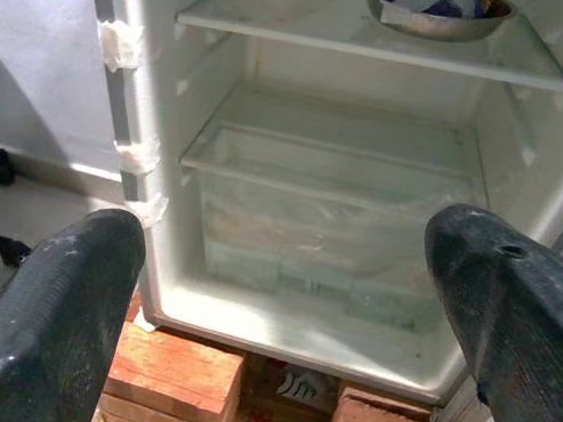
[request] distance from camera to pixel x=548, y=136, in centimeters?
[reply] Roughly 43.6 centimeters
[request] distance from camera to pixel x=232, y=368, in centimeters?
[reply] Roughly 65.9 centimeters
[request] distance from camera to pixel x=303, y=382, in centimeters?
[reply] Roughly 84.3 centimeters
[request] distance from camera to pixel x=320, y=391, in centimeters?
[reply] Roughly 83.4 centimeters
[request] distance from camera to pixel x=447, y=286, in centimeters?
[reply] Roughly 9.4 centimeters
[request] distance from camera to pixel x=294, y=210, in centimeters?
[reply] Roughly 58.7 centimeters
